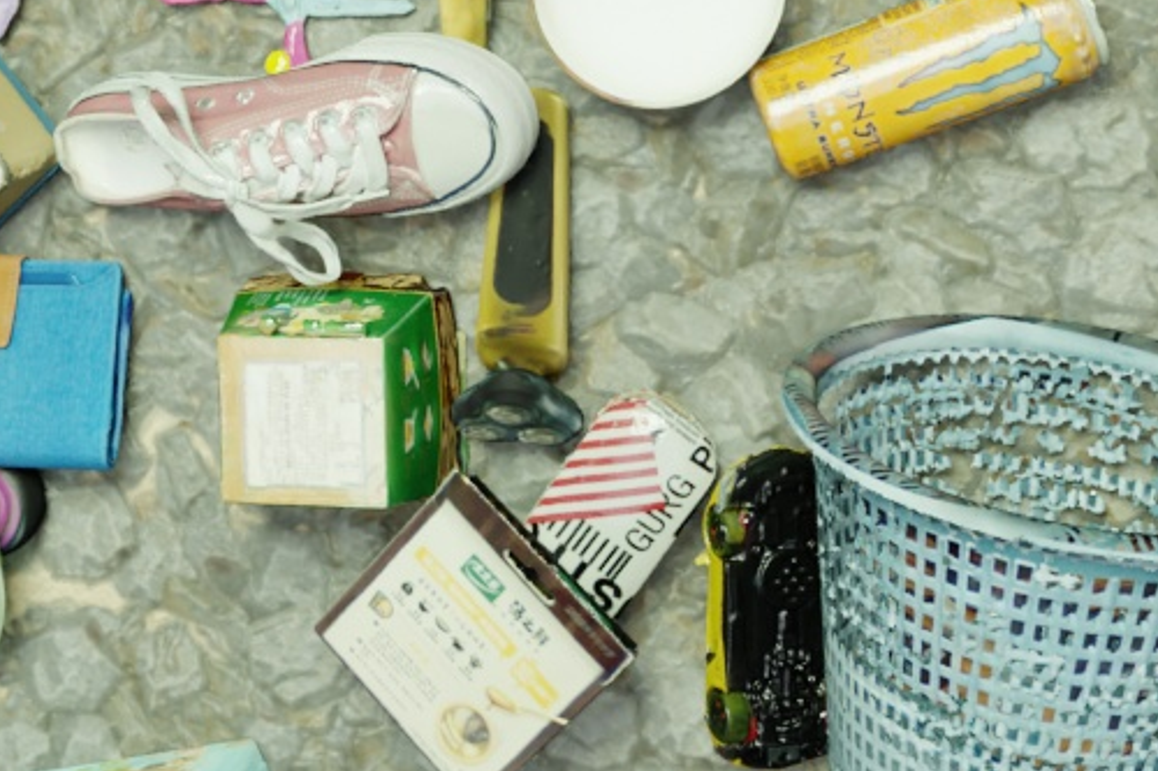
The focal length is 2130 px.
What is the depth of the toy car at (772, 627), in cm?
97.6
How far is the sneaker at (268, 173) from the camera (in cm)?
98.0
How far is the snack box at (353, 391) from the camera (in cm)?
99.5
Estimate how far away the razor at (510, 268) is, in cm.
99.1
